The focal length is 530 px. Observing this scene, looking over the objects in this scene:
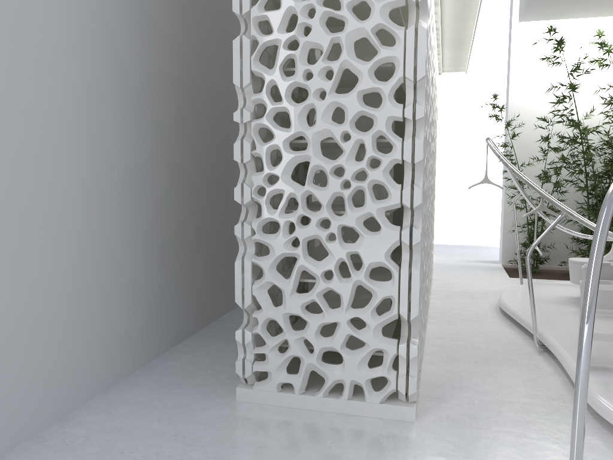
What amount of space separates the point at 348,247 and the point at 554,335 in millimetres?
2598

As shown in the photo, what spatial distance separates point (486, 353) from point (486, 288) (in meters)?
2.93

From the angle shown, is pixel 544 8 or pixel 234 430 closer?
pixel 234 430

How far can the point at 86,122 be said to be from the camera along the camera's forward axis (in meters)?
3.66

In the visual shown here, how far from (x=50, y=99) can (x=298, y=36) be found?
5.28 feet

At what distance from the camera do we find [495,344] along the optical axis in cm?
509

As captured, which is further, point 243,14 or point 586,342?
point 243,14

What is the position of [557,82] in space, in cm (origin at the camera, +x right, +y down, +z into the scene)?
(431, -252, 912)

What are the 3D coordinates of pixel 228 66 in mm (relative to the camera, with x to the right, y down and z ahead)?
(-877, -1853, 6008)

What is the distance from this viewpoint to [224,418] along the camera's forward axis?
3.52 meters

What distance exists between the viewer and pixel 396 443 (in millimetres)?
3206

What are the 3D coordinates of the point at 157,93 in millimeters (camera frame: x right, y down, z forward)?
(-1278, -1165, 4541)

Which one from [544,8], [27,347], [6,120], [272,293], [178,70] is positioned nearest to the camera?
[6,120]

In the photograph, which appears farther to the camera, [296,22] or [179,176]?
[179,176]

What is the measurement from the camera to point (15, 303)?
3103mm

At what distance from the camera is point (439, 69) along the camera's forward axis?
25.0 ft

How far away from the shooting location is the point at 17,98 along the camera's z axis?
121 inches

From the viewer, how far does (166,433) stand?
3310 millimetres

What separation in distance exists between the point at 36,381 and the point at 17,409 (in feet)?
0.64

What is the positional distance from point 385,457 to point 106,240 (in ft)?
8.03

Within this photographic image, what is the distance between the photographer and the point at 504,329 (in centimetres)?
560

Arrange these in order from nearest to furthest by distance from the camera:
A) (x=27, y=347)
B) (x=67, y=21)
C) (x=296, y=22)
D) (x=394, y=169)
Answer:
(x=27, y=347)
(x=67, y=21)
(x=296, y=22)
(x=394, y=169)

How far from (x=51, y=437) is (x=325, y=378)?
1.76 m
